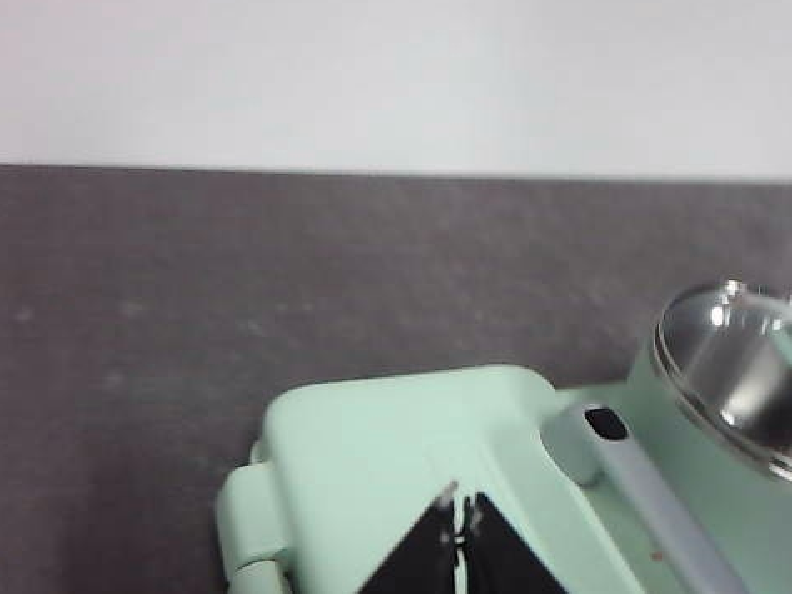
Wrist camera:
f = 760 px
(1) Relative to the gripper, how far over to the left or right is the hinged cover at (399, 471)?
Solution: 0.030 metres left
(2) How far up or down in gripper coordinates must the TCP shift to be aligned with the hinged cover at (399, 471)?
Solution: 0.111 metres down
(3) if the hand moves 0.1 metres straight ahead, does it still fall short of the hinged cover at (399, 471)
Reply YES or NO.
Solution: YES
